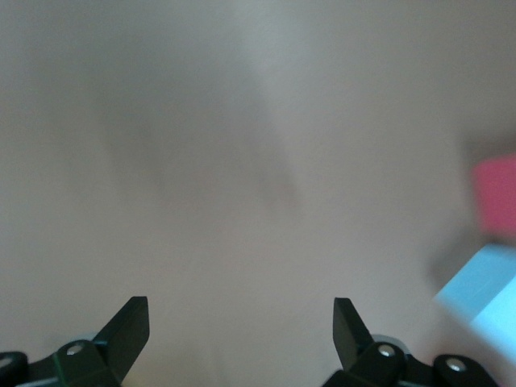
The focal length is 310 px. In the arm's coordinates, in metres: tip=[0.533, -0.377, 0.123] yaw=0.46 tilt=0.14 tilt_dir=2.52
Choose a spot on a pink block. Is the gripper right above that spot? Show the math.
Pink block: pixel (495, 173)
Going straight down, the gripper lands at: (259, 268)
Offset right in the image ≈ 0.201 m
Offset up in the image ≈ 0.080 m
Image right, in the arm's axes = (cos(yaw), sin(yaw)) = (cos(0.46), sin(0.46)) = (0.896, 0.444)
Image up, in the arm's axes = (-sin(yaw), cos(yaw)) = (-0.444, 0.896)
Move = offset right · image right + offset up · image up = 0.201 · (0.896, 0.444) + 0.080 · (-0.444, 0.896) = (0.145, 0.161) m
Target = tip + move = (0.533, -0.377) + (0.145, 0.161) = (0.678, -0.216) m
Length of the move = √(0.145² + 0.161²) = 0.217 m
Lined up (within 0.02 m)? 0.217 ≥ 0.02, so no
